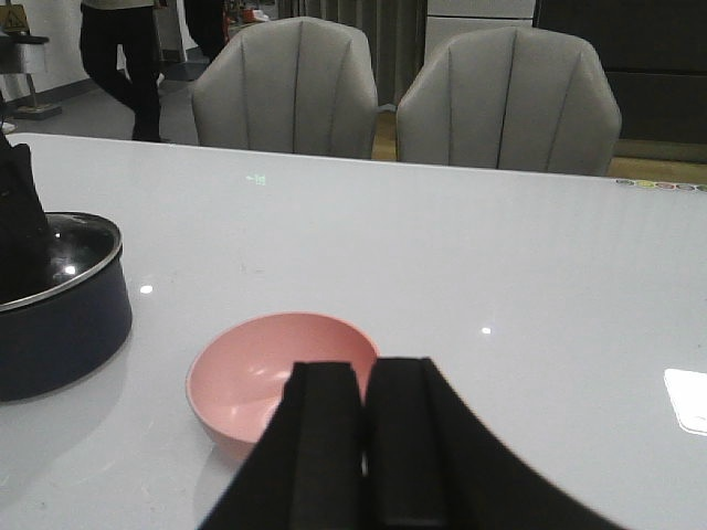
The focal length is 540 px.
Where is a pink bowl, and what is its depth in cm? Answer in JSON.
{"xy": [236, 378], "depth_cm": 40.7}
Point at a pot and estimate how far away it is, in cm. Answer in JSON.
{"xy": [60, 331], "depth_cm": 41.7}
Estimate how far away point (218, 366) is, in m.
0.394
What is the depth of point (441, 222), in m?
0.713
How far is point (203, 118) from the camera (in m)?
1.345
